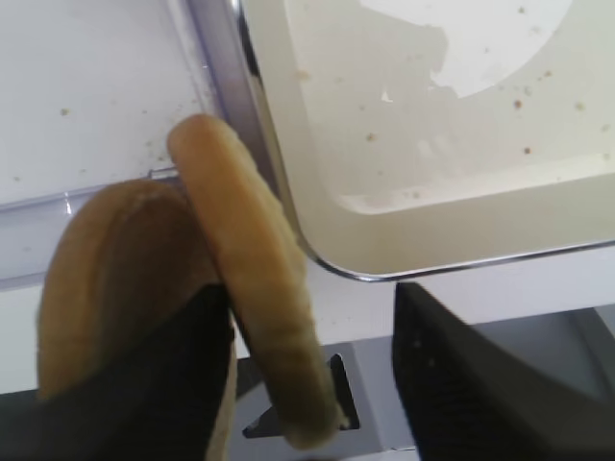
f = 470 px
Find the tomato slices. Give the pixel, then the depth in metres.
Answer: Not in view.
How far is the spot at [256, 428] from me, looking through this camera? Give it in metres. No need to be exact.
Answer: About 0.30 meters.
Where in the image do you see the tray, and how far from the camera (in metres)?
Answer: [423, 260], 0.16 meters
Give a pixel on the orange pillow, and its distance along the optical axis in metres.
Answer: Orange pillow not visible.
